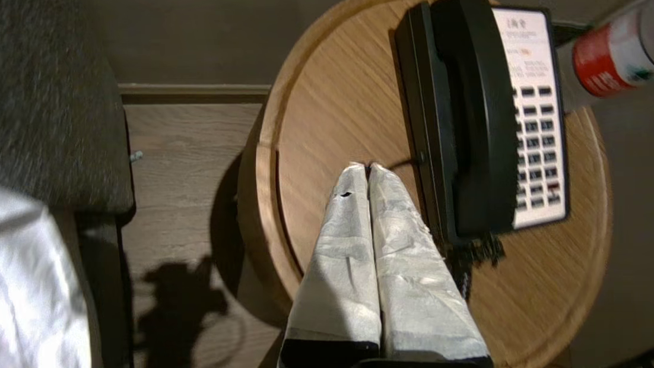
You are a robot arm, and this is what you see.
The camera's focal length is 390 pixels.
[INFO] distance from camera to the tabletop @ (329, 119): 35.1cm.
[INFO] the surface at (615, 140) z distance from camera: 93.7cm.
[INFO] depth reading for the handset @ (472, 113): 30.6cm.
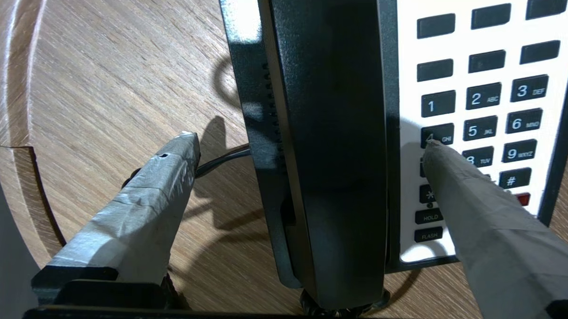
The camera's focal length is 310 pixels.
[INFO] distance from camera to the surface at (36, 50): 16.8cm.
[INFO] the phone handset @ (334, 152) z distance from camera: 11.8cm.
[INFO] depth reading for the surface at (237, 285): 21.7cm.
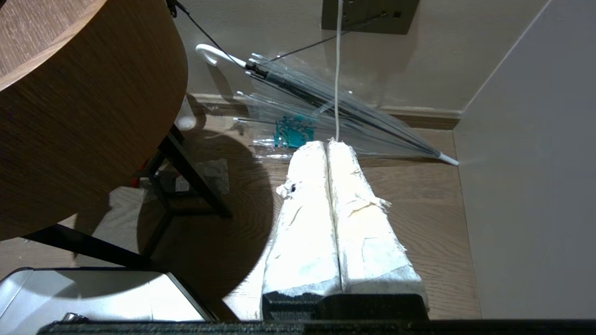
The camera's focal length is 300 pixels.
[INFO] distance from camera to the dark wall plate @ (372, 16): 55.5cm.
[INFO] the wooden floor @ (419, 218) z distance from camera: 71.9cm.
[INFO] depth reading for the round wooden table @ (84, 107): 25.2cm.
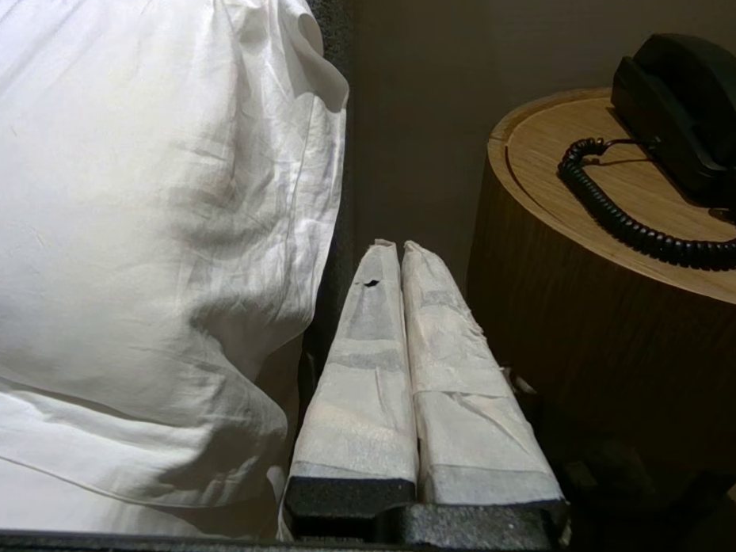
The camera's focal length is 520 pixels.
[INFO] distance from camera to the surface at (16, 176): 28.0cm.
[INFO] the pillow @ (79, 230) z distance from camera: 26.6cm.
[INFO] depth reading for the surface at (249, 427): 30.1cm.
